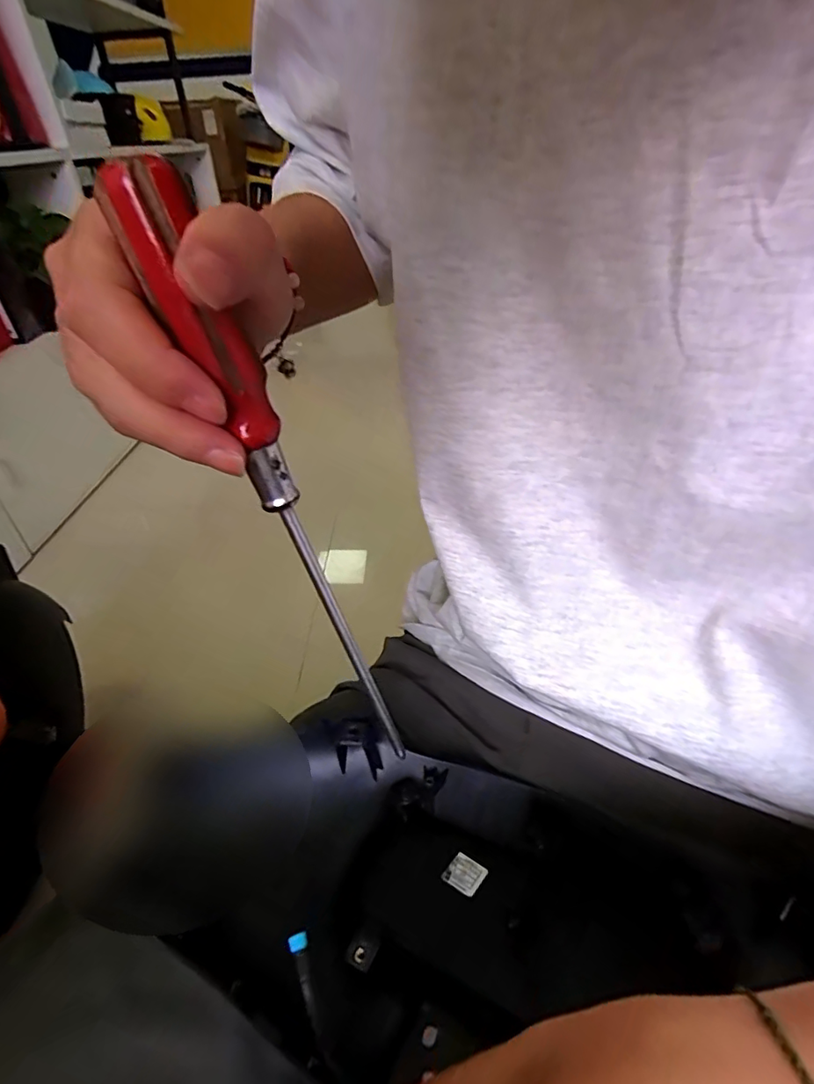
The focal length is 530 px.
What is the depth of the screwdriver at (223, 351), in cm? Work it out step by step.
Edges: (109, 161), (405, 755)
Actual size across the line of sight ≈ 25.7 cm
Apparent size = √((405 - 109)² + (755 - 161)²) = 664 px
Depth = focal length · actual size / apparent size = 530 · 25.7 / 664 = 20.5 cm
